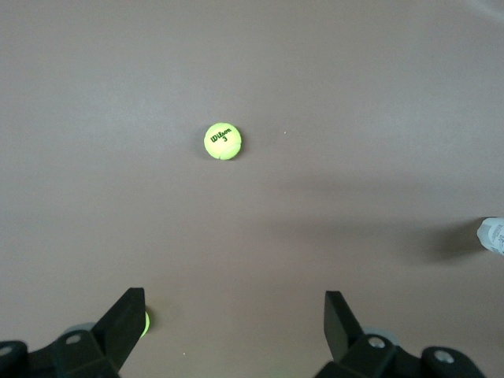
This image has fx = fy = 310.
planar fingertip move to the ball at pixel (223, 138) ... Left 4.6 centimetres and up 12.5 centimetres.
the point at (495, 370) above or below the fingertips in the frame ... Below.
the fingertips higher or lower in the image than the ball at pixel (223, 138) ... Lower.
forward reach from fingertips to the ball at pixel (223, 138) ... 39.7 centimetres.
